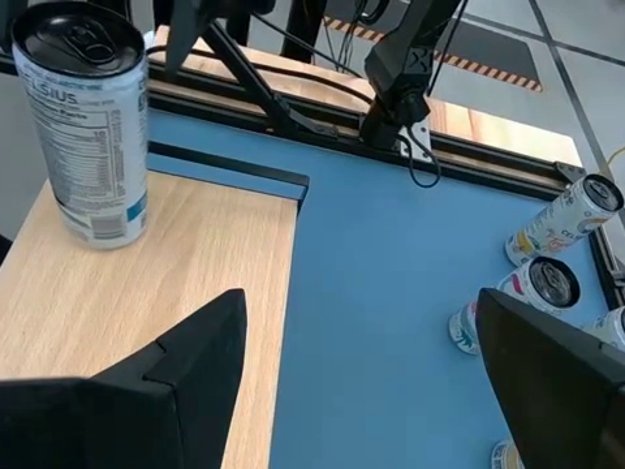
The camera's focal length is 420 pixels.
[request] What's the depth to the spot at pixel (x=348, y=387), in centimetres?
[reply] 44.2
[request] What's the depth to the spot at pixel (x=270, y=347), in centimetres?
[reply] 29.1
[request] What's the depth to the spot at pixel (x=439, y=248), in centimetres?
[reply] 57.0
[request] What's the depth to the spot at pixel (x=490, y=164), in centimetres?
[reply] 67.4
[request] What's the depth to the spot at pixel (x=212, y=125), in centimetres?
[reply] 58.2
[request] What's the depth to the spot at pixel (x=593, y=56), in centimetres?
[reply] 291.8
